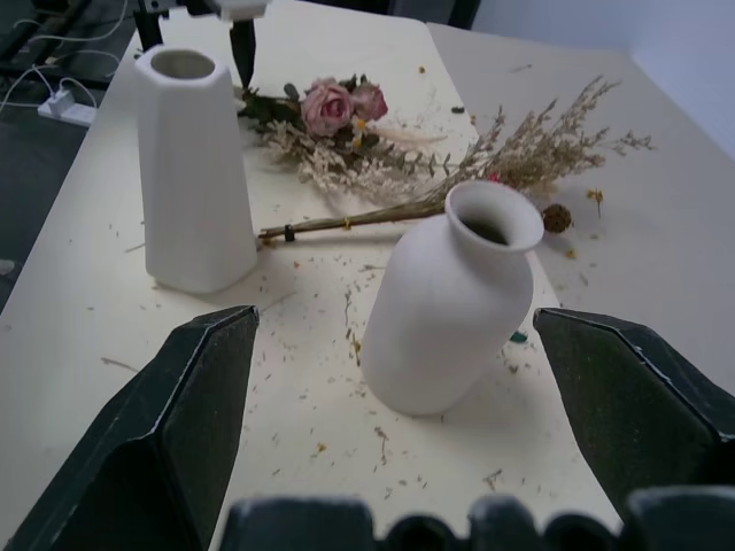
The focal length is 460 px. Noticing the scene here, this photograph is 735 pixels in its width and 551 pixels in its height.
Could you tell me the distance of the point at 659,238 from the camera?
0.46 meters

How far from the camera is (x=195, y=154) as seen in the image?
0.23 metres

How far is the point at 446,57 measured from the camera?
0.66 m

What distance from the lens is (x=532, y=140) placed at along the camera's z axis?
38.8 centimetres

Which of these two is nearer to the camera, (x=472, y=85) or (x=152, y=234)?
(x=152, y=234)

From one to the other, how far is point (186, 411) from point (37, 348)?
250mm

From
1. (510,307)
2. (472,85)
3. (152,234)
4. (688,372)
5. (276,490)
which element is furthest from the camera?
(472,85)

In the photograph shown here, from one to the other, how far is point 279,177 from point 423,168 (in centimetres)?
14.6

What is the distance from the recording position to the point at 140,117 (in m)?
0.23

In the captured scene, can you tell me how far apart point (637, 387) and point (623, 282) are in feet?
1.26

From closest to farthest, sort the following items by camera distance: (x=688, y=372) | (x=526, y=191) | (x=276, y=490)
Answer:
(x=688, y=372), (x=276, y=490), (x=526, y=191)

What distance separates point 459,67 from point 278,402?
22.12 inches

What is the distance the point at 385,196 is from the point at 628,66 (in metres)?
0.67

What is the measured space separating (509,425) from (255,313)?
0.23 meters

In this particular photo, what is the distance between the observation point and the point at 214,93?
0.714ft

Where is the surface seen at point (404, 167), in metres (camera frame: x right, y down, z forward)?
(0.041, -0.105, 0.448)

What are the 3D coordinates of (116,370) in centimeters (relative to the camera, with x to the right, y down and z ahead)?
(-14.0, 5.5, 25.7)

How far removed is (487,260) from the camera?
197mm

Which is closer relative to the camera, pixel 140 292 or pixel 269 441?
pixel 269 441

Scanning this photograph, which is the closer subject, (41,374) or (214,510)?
(214,510)

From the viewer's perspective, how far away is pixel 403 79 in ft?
1.90

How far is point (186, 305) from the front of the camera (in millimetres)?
294

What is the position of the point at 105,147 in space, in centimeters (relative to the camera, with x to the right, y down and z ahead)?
(-21.5, -10.6, 37.7)
